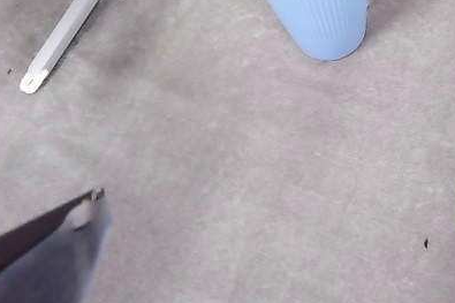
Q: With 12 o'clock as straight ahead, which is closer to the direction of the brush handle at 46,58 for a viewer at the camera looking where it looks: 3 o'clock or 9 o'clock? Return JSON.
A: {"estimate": "9 o'clock"}
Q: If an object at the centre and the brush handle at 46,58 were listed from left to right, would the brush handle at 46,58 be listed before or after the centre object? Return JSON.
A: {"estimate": "before"}
